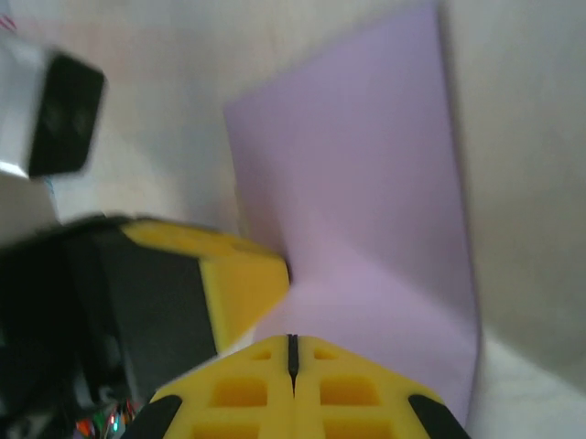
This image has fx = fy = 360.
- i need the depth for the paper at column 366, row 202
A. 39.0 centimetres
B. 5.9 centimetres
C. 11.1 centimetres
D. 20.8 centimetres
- C
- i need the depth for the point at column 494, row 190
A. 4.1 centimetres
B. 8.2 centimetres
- B
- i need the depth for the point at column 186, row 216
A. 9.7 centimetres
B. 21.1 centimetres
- B
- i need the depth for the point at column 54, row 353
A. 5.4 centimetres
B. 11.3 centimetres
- B
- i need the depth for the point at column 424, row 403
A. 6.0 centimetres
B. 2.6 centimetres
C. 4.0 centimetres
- A
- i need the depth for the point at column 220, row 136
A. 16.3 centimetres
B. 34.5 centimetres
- A
